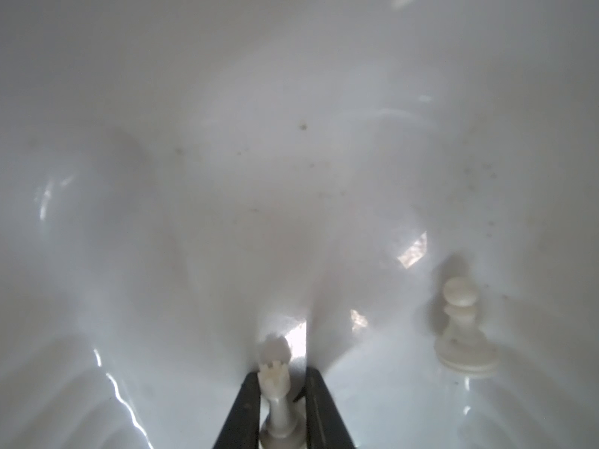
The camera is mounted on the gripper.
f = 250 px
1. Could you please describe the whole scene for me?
The view looks down onto a glossy white surface with curved, ridged areas near the edges, a few small dark specks and some bright reflections. Two white chess pieces are visible: a pawn stands towards the lower right, and a piece with a notched top is at the bottom, between the dark fingers of a gripper.
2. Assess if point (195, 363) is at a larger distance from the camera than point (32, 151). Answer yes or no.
yes
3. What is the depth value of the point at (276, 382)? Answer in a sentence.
The photo places the point at (276, 382) at a depth of 8.3 centimeters.
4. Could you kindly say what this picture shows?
It shows two white chess pieces on a glossy white surface, one of them between the dark fingers of a gripper.
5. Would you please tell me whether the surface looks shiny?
Yes, the surface looks shiny.
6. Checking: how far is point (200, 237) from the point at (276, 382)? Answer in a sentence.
distance from point (200, 237) to the point at (276, 382) is roughly 5.4 centimeters
